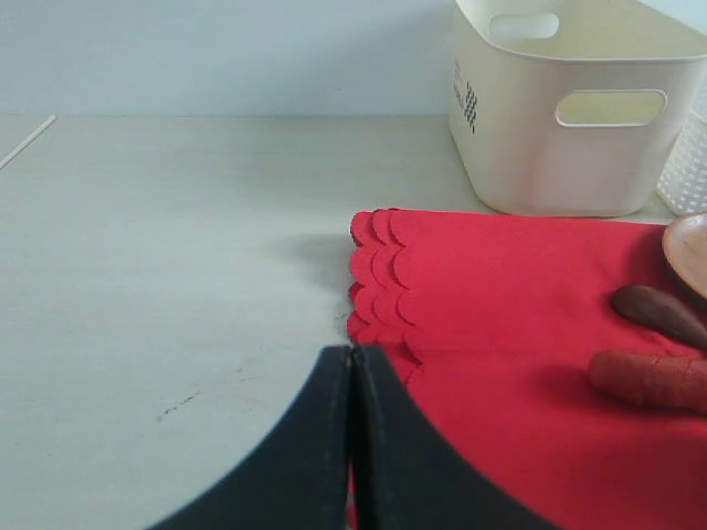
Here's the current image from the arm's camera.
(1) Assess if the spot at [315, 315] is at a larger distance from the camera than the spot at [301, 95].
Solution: no
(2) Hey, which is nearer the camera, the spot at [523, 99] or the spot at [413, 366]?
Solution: the spot at [413, 366]
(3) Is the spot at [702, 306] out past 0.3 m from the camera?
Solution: yes
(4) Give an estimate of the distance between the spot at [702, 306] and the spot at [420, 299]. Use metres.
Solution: Estimated: 0.192 m.
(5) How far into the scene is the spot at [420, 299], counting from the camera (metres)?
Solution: I'd estimate 0.383 m.
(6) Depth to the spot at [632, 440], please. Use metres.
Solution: It's about 0.295 m away.
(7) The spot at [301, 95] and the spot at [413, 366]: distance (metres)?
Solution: Estimated: 0.417 m.
